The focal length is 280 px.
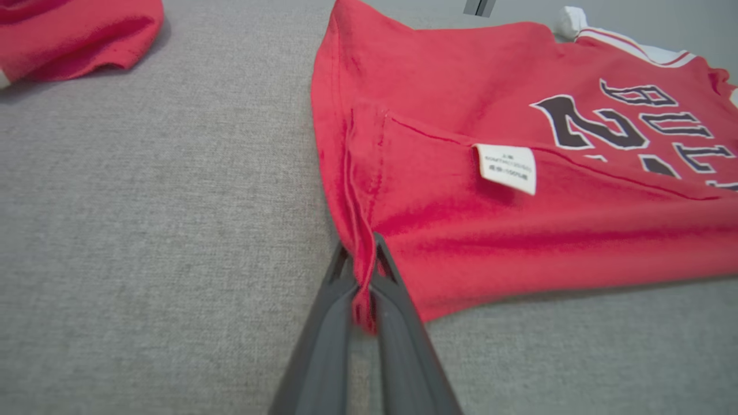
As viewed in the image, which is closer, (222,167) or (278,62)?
(222,167)

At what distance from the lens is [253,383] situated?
90 millimetres

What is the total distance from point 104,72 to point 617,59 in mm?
392

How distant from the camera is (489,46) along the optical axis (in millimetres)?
213

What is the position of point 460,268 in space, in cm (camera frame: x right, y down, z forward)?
(3.7, 2.0, 11.5)

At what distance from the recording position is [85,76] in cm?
16.1

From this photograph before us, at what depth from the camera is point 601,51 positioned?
24.5 centimetres

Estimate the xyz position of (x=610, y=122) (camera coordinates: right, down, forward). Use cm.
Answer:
(16.4, -6.6, 18.5)

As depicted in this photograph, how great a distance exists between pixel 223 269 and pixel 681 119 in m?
0.320

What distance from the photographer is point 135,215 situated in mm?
114

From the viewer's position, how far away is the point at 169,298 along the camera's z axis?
0.099 m

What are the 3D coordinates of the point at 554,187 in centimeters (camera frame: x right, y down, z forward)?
(9.4, -1.7, 14.0)

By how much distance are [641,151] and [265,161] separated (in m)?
0.224

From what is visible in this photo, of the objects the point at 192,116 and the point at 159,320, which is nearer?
the point at 159,320

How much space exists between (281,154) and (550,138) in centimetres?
15.4

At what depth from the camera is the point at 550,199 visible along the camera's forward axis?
13.7 centimetres

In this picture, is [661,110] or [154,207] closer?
[154,207]

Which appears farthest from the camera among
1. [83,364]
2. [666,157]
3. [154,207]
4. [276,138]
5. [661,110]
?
[661,110]

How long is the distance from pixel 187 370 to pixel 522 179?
150 millimetres

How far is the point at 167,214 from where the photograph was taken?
0.115 m

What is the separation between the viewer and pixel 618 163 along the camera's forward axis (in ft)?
0.521

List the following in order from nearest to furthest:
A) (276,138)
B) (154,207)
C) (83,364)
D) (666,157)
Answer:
1. (83,364)
2. (154,207)
3. (276,138)
4. (666,157)

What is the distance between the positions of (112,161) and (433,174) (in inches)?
5.89
